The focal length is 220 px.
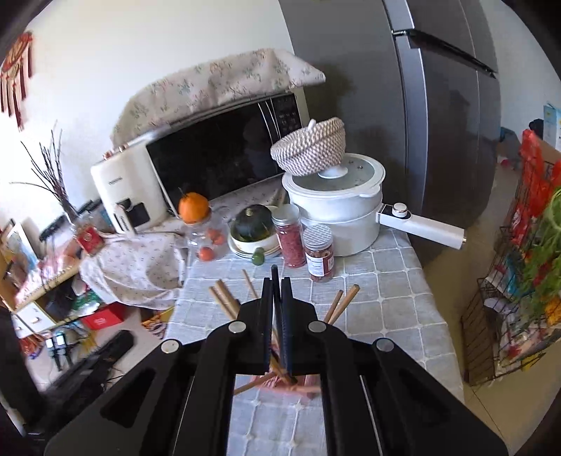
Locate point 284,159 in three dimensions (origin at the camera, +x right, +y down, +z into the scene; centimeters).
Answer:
(1.8, -16.2, 46.5)

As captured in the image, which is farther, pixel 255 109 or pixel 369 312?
pixel 255 109

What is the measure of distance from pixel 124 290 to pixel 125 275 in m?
0.080

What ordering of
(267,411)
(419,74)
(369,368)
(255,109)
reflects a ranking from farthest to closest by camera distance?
1. (255,109)
2. (419,74)
3. (267,411)
4. (369,368)

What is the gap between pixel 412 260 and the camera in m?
0.434

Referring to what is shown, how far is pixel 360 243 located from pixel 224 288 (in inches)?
13.36

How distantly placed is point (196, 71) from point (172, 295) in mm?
755

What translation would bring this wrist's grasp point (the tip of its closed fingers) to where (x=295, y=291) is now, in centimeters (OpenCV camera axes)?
(4.0, 9.6, 34.2)

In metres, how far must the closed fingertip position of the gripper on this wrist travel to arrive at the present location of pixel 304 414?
0.291

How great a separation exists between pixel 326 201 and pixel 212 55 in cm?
79.0

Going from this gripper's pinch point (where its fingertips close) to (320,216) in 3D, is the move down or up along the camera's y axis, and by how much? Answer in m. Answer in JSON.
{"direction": "up", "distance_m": 0.067}

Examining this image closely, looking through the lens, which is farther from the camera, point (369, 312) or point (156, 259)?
point (156, 259)

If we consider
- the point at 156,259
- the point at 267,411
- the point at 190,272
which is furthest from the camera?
the point at 156,259

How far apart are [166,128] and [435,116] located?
689mm

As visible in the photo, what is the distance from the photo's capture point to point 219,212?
0.629 metres

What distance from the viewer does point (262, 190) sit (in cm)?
69.7

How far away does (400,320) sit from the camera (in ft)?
1.122

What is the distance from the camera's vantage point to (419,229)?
381mm

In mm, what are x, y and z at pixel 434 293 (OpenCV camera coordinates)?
(608, 236, 643)

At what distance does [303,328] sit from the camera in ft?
0.269

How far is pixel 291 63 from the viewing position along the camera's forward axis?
459mm

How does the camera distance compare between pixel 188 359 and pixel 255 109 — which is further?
pixel 255 109

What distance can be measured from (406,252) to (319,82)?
0.507 meters

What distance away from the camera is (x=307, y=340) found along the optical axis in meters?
0.076

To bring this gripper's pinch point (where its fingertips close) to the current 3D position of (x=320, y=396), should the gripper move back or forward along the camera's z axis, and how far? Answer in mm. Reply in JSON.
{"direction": "forward", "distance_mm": 146}

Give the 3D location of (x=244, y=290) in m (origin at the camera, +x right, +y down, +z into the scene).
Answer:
(-0.076, 0.140, 0.500)

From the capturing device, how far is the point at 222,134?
546 mm
